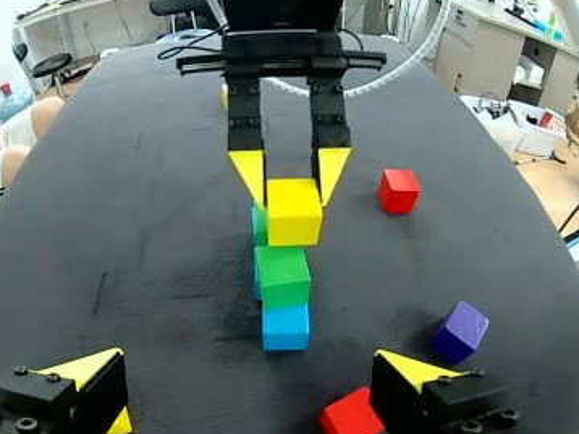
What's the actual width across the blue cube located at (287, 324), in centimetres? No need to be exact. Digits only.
3
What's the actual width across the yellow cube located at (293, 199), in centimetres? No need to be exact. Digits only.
3
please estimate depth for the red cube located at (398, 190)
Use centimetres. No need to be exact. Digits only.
29
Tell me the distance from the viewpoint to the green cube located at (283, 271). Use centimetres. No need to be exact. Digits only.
20
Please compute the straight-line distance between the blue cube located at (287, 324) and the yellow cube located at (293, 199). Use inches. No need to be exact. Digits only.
3
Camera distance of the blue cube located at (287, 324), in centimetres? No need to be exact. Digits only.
21
